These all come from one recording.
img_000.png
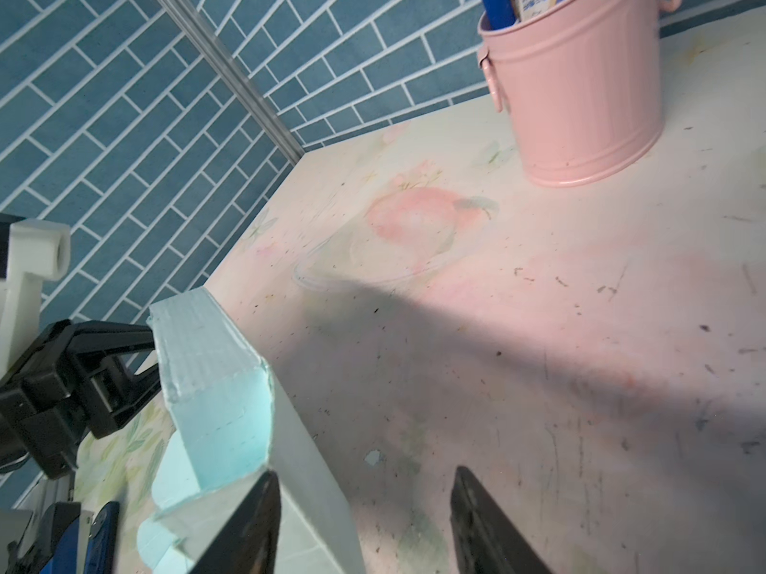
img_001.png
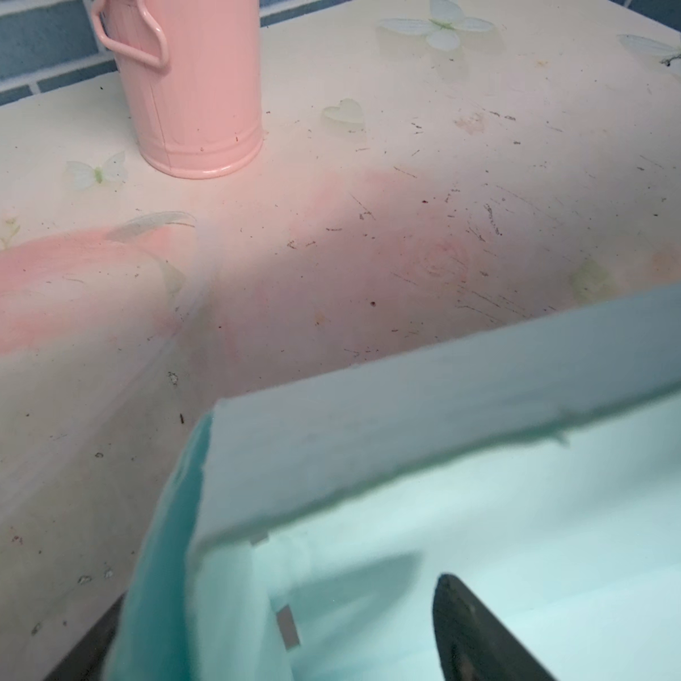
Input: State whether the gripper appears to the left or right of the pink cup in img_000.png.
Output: Left
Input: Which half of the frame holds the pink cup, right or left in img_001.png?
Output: Left
